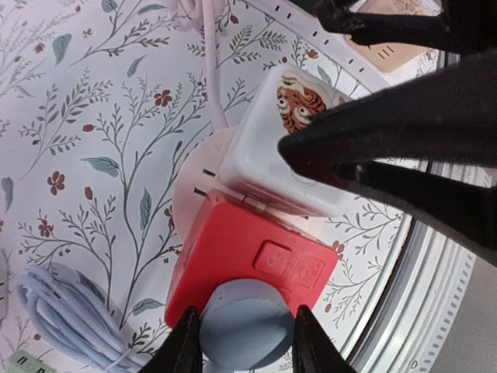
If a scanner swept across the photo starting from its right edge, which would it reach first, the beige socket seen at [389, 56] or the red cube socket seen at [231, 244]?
the beige socket

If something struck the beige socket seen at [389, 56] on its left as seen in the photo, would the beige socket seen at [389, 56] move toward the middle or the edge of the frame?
the edge

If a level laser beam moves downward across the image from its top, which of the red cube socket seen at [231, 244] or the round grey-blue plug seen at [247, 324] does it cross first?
the red cube socket

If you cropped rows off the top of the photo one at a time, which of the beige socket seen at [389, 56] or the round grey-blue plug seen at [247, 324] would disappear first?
the beige socket

